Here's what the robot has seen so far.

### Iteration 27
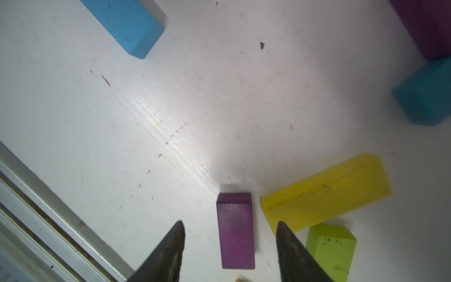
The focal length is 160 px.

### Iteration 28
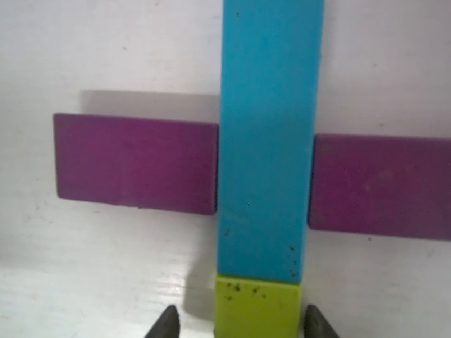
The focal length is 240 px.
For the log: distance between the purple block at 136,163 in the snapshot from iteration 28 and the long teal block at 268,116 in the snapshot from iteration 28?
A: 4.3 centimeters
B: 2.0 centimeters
A
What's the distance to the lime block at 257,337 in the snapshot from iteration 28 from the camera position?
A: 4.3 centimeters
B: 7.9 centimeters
B
